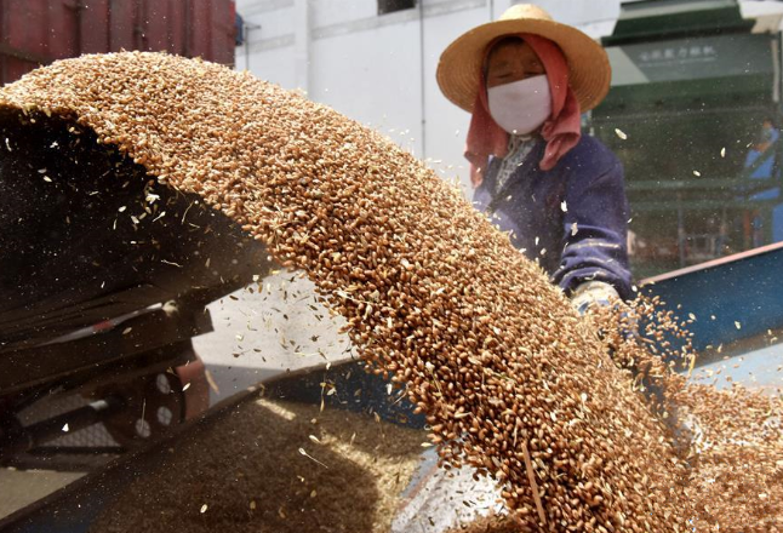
Edge to edge, the pink headscarf spans 28 cm.
Edge to edge, the white face mask spans 15 cm.
The distance between the lens and the blue jacket is 154 cm.
